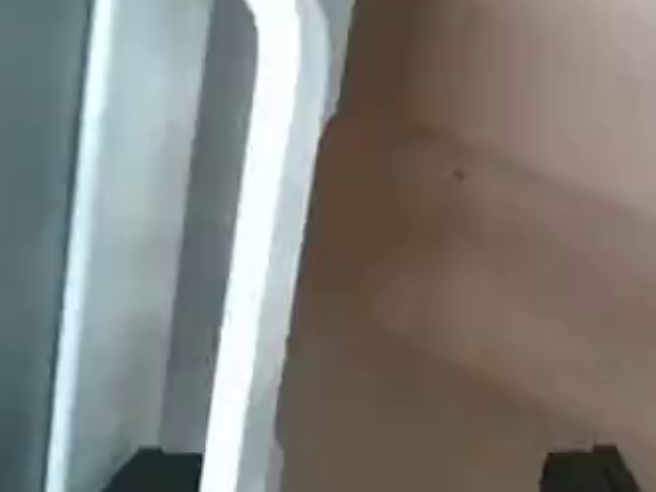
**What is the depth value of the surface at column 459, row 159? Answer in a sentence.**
The surface at column 459, row 159 sits 37.1 cm from the camera.

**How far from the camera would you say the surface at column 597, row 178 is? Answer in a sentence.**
From where the picture was taken, the surface at column 597, row 178 is about 34.3 cm away.

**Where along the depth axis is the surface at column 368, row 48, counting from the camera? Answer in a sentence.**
The camera is separated from the surface at column 368, row 48 by 38.3 cm.

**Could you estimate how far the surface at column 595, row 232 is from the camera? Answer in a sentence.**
Relative to the camera, the surface at column 595, row 232 sits at a depth of 34.8 cm.

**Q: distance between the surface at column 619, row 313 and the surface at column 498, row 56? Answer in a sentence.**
The surface at column 619, row 313 and the surface at column 498, row 56 are 13.5 cm apart.

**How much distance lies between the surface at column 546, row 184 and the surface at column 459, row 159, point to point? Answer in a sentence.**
As the crow flies, the surface at column 546, row 184 to the surface at column 459, row 159 is 4.5 cm.

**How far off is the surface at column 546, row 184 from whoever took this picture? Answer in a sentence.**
The surface at column 546, row 184 appears at a camera distance of 35.4 cm.

